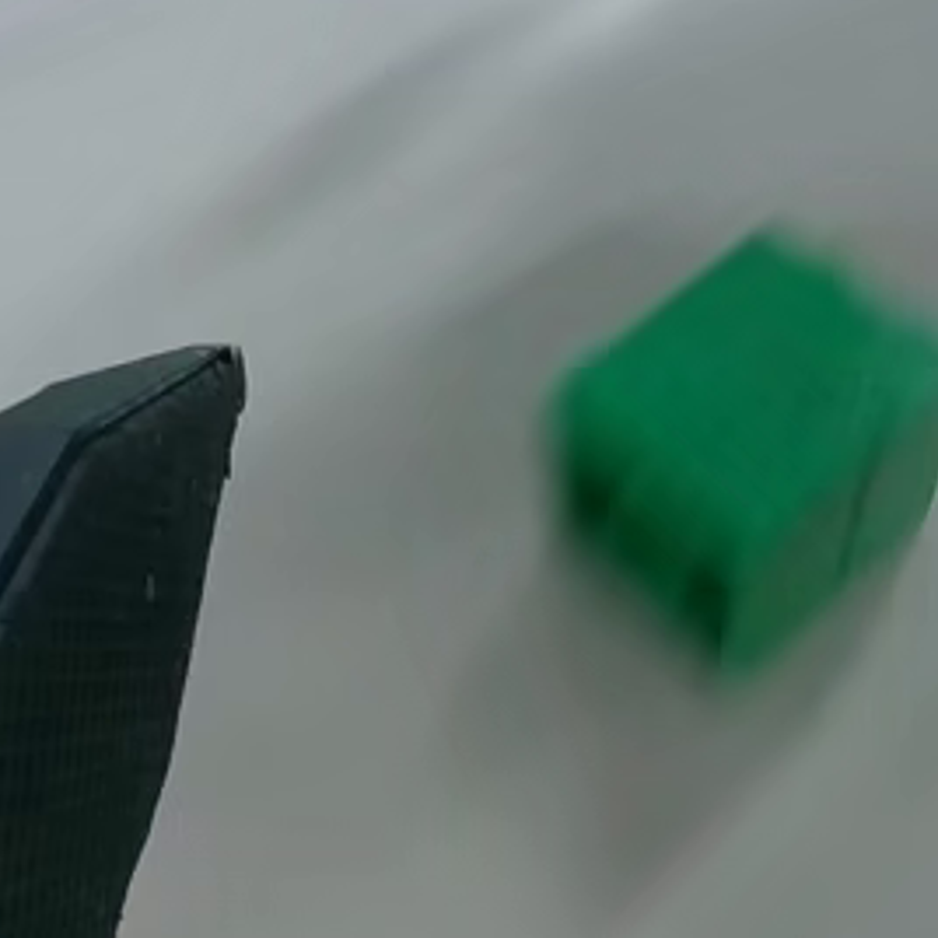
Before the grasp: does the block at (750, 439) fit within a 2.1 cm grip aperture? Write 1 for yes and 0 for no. 0
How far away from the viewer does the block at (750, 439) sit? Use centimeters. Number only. 15.6
